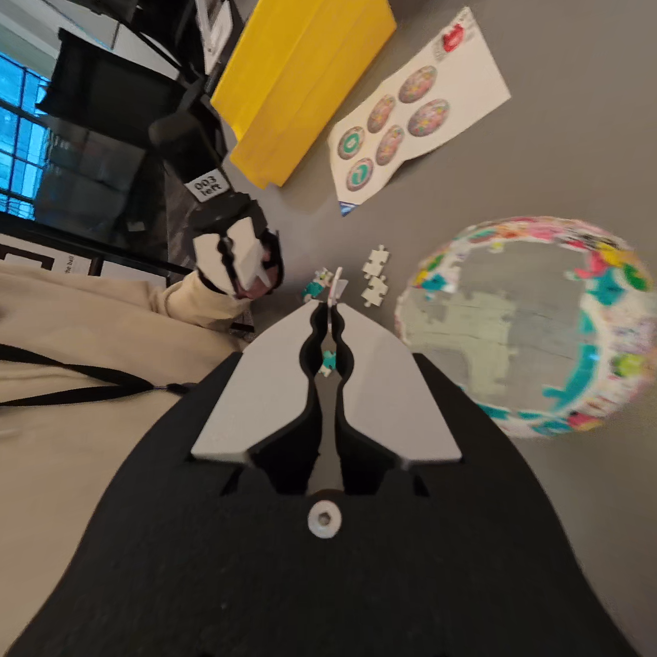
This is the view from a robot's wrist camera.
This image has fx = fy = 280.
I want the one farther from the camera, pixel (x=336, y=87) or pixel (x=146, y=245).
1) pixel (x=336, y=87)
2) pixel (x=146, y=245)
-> 2
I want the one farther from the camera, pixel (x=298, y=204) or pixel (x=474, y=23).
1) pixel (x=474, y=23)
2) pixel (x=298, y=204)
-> 2
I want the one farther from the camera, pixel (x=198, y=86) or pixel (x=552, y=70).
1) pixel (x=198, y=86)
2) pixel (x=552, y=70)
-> 1
